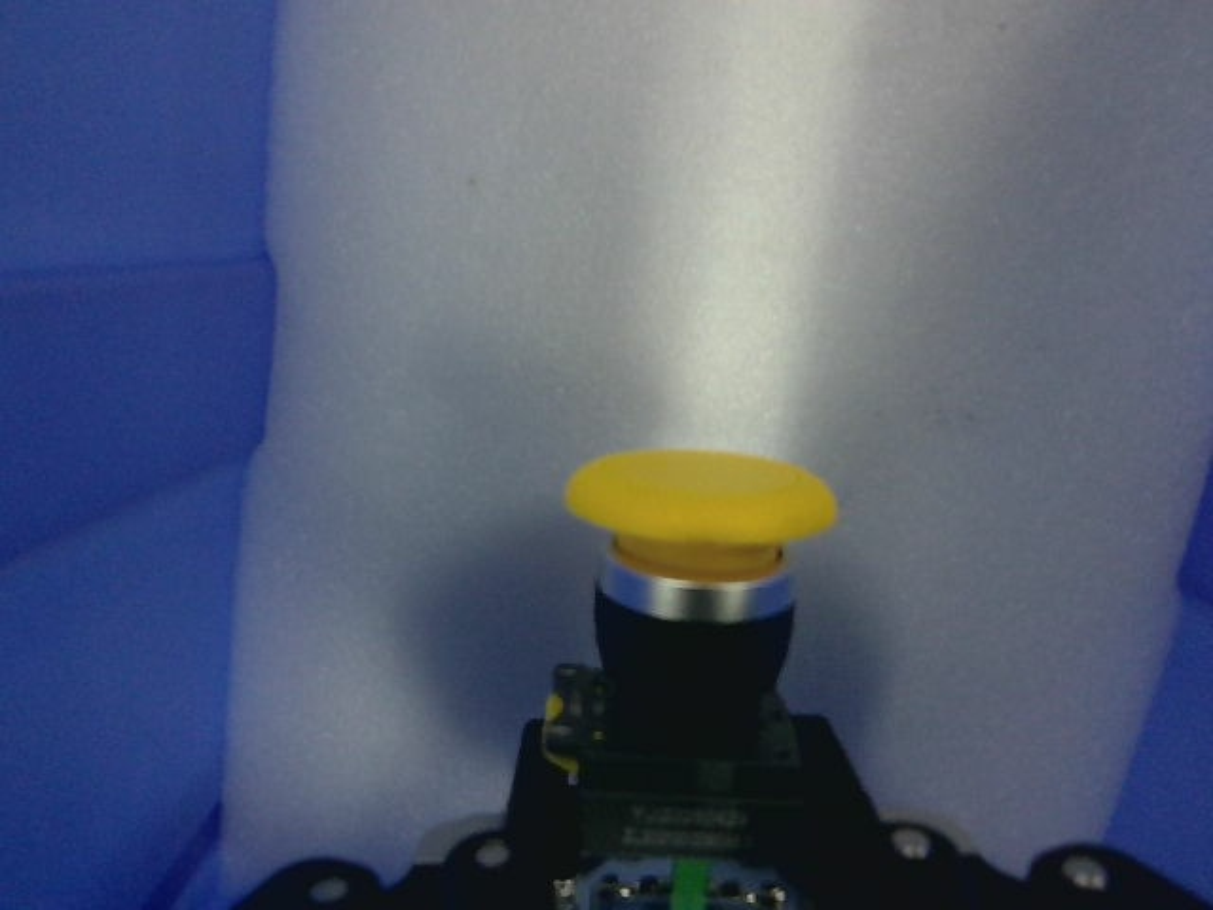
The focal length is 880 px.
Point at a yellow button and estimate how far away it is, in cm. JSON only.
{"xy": [688, 512], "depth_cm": 13.2}
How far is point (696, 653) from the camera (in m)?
0.13
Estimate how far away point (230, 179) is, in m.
0.14
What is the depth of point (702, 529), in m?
0.13
